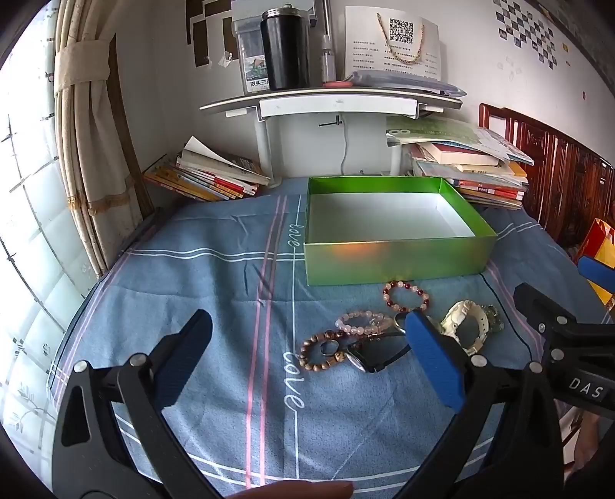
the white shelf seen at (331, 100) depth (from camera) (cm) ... 30.0
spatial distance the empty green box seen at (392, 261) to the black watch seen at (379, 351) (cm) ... 11.3
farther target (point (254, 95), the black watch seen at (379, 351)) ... point (254, 95)
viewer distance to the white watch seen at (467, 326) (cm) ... 23.1
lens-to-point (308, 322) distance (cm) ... 26.9
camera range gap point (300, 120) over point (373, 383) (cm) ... 37.3
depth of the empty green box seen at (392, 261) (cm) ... 28.2
